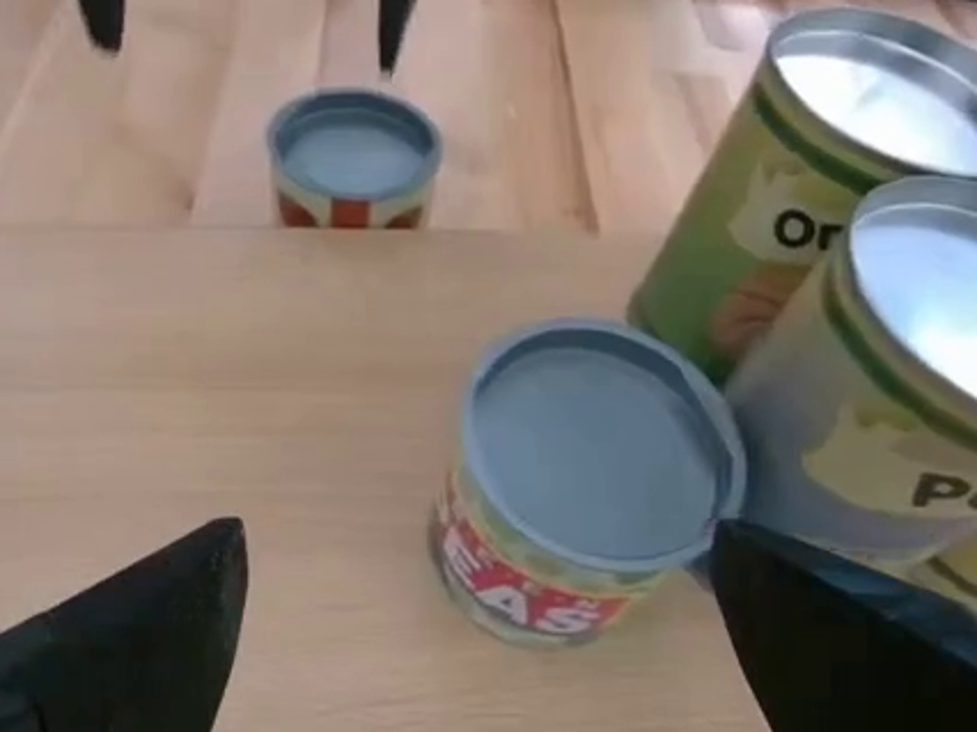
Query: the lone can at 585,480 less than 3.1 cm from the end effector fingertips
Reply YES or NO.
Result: NO.
